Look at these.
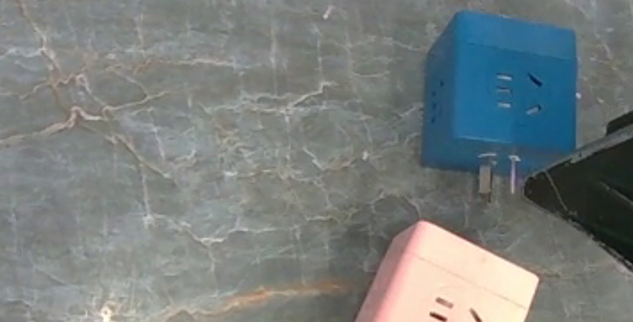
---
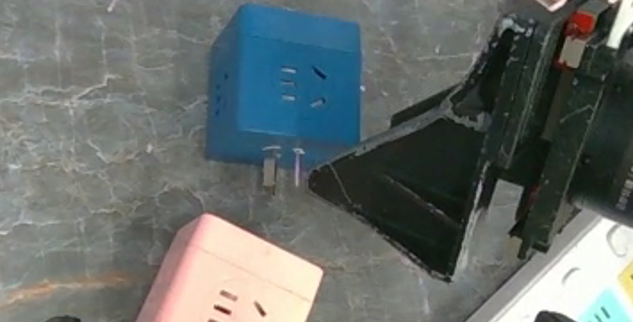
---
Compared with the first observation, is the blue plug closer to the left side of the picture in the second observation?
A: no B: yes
B
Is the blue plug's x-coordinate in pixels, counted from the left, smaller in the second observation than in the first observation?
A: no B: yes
B
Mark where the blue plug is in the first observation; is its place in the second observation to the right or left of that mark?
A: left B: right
A
